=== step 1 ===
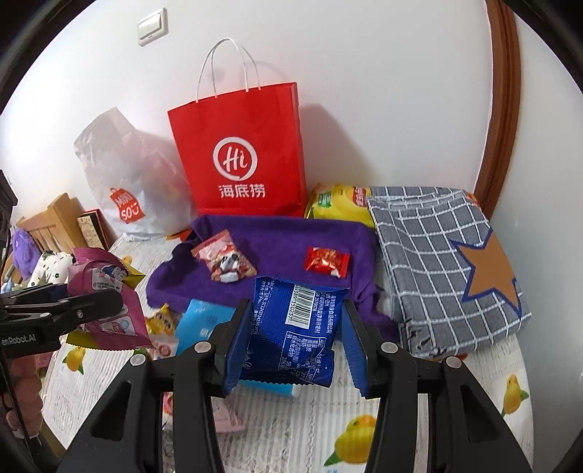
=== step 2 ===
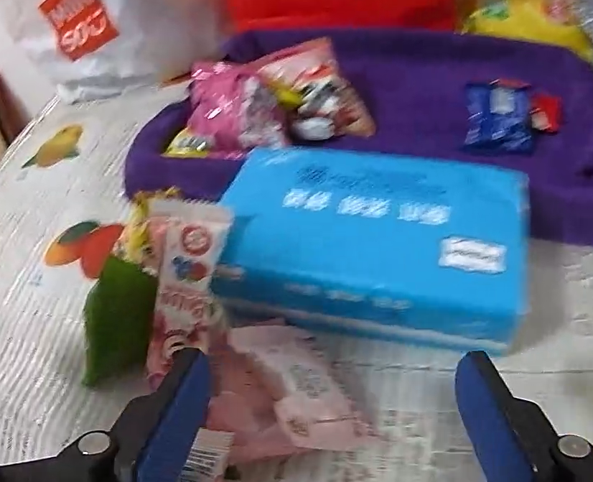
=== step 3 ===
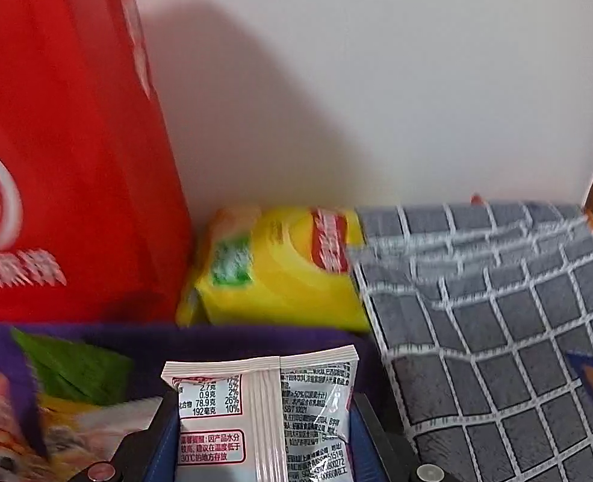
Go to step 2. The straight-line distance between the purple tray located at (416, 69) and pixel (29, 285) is 379 mm.
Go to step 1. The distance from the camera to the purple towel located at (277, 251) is 400 mm.
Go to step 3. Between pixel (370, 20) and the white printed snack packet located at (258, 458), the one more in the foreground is the white printed snack packet located at (258, 458).
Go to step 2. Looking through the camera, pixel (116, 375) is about 237 mm away.
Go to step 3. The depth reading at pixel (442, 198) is 350 mm.
